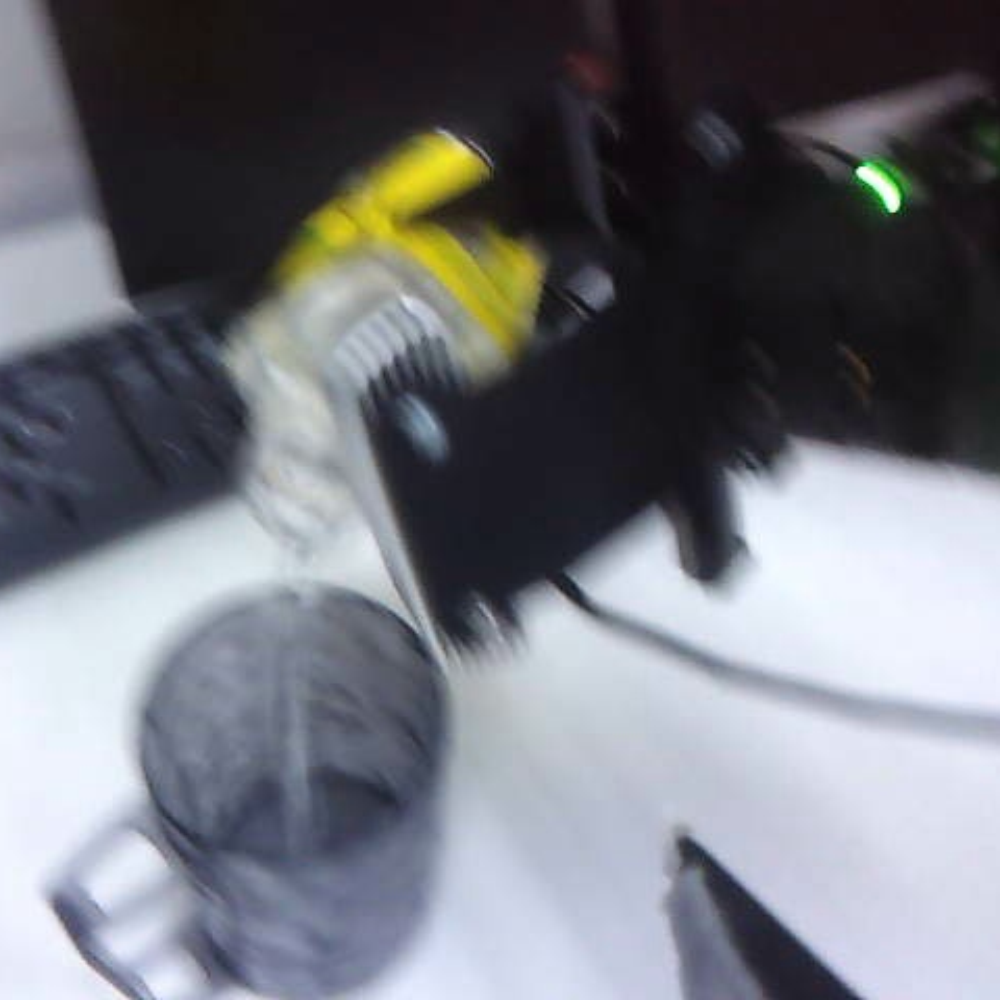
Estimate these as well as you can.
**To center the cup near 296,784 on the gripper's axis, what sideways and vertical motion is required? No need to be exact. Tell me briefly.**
Go 3 cm to the left and 16 cm down.

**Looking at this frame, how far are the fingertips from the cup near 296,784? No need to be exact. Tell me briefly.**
The gap is 24 cm.

